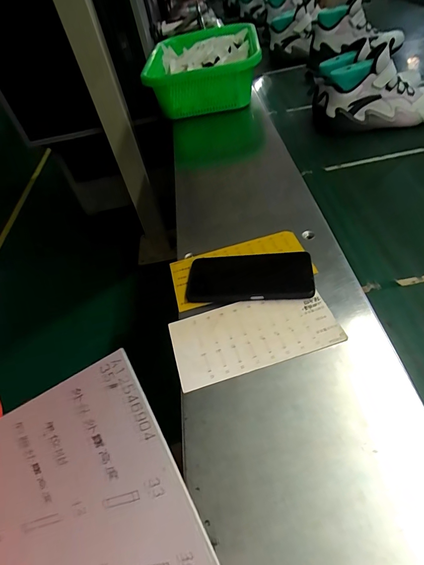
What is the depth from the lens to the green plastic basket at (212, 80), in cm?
97.7
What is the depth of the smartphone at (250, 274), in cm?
46.4
